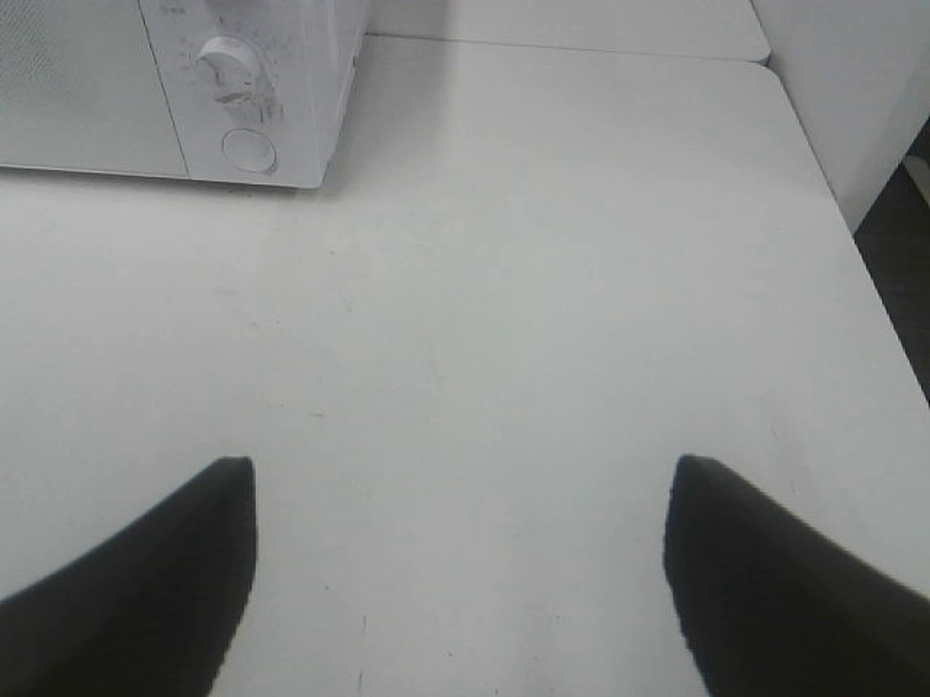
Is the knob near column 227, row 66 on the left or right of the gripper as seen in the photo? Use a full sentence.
Relative to the gripper, the knob near column 227, row 66 is on the left.
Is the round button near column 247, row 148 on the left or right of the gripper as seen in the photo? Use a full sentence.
Relative to the gripper, the round button near column 247, row 148 is on the left.
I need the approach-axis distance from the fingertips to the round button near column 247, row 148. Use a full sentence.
Moving straight along its axis, the tool tip reaches the level of the round button near column 247, row 148 after 401 millimeters.
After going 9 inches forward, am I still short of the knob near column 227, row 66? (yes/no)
yes
